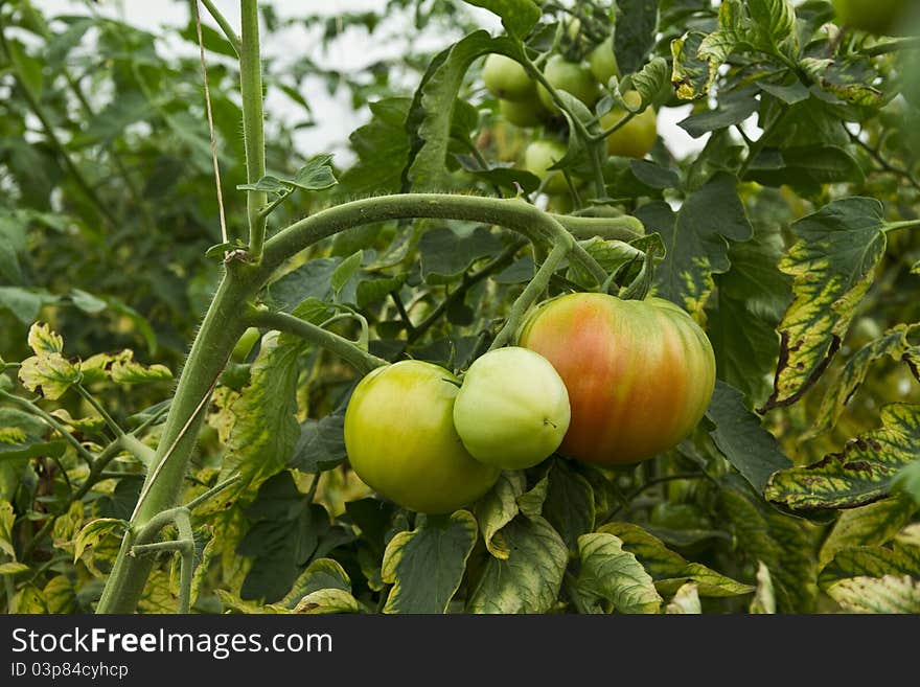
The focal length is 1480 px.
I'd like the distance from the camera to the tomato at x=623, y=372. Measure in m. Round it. 0.62
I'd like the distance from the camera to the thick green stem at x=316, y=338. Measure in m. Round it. 0.66
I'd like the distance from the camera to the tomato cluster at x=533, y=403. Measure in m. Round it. 0.58
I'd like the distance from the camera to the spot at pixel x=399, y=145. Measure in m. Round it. 0.81
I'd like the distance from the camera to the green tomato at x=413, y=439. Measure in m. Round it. 0.61
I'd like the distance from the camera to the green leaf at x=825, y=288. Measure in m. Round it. 0.69
